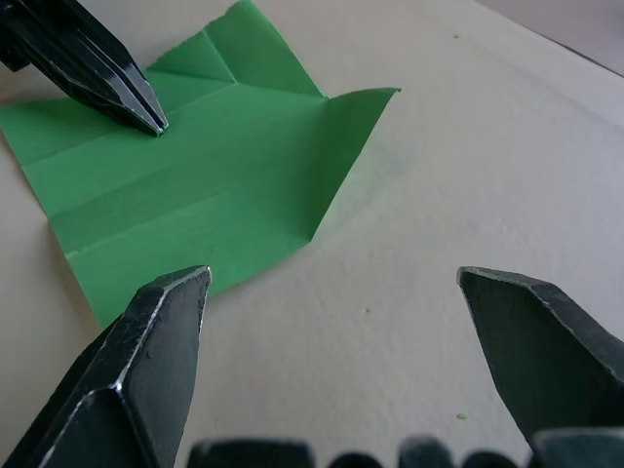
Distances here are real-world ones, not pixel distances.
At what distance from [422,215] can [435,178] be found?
19 mm

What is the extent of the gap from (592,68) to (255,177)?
0.642ft

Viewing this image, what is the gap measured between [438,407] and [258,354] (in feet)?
0.191

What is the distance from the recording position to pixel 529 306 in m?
0.074

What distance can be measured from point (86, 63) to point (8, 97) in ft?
0.193

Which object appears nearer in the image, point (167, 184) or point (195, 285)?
point (195, 285)

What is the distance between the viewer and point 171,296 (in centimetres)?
8.0

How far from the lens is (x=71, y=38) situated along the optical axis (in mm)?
166

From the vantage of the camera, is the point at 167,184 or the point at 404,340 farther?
the point at 167,184

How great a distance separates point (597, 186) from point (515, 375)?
0.399 feet

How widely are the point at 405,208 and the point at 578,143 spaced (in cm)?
9.1

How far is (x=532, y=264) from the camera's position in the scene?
137 mm

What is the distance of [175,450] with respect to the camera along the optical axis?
0.075 m

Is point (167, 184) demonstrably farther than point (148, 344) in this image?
Yes

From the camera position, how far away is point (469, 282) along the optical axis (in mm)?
100

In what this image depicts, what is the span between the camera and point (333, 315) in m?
0.132

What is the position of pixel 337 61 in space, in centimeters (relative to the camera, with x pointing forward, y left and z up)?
(20.0, -1.3, 8.9)

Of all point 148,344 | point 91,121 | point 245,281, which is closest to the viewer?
point 148,344

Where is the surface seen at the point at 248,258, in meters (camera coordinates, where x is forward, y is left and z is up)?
(0.144, 0.024, -0.010)

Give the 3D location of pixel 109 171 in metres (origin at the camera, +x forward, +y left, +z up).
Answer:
(0.169, 0.091, 0.027)

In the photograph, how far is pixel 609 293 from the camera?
0.131 metres

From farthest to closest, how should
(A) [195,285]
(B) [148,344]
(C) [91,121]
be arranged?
(C) [91,121]
(A) [195,285]
(B) [148,344]

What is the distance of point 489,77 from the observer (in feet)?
0.646
